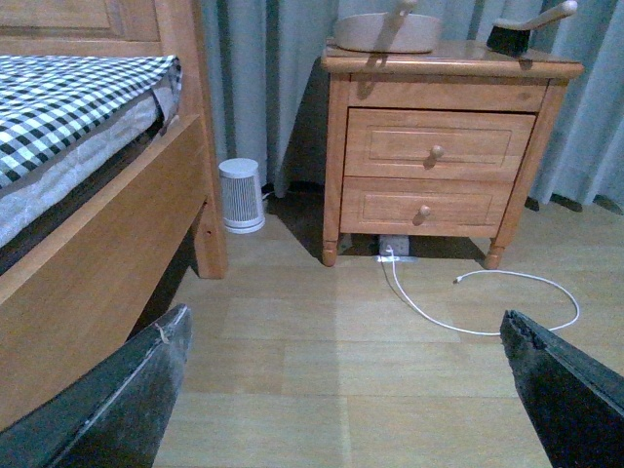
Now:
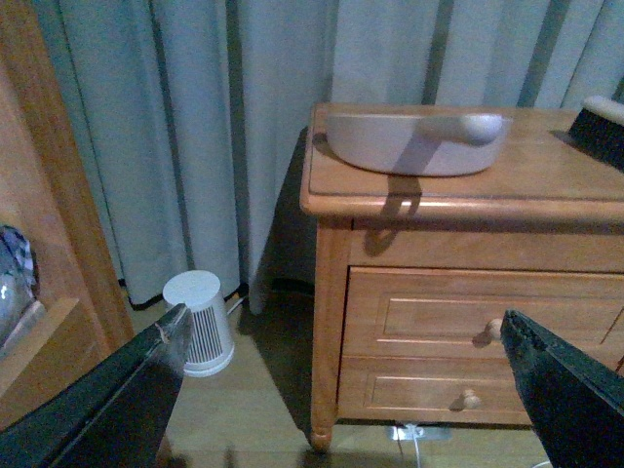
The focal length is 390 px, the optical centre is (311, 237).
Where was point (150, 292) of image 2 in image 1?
hidden
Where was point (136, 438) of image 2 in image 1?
on the gripper
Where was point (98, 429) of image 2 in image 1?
on the gripper
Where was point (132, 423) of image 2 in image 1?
on the gripper
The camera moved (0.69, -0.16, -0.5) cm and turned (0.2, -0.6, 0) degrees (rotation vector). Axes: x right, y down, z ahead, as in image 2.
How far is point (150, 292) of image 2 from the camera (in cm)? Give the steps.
In image 1: hidden, so can't triangulate
Depth: about 94.6 cm
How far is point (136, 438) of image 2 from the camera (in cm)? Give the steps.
In image 1: it moves with the camera, so can't triangulate
Depth: about 7.7 cm
